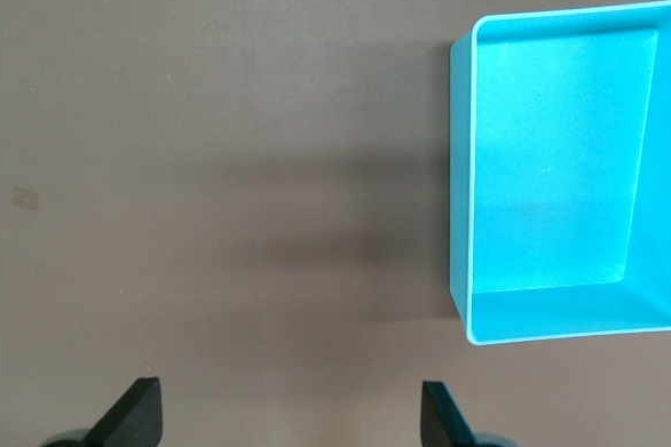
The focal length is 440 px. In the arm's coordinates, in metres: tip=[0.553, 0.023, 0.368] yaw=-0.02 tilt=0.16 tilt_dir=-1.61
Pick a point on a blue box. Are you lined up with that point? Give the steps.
Blue box: pixel (459, 184)
Spot straight below the gripper: (313, 196)
Error right in the picture ≈ 0.158 m
Error up in the picture ≈ 0.021 m
Picture right, in the arm's axes = (cos(yaw), sin(yaw)) = (cos(-0.02), sin(-0.02)) = (1.000, -0.020)
Picture up, in the arm's axes = (-sin(yaw), cos(yaw)) = (0.020, 1.000)
Move = error right · picture right + error up · picture up = 0.158 · (1.000, -0.020) + 0.021 · (0.020, 1.000) = (0.158, 0.018) m
New position = tip + move = (0.553, 0.023) + (0.158, 0.018) = (0.711, 0.041) m
Length of the move = √(0.158² + 0.018²) = 0.159 m
Lined up (within 0.02 m)? 0.159 ≥ 0.02, so no
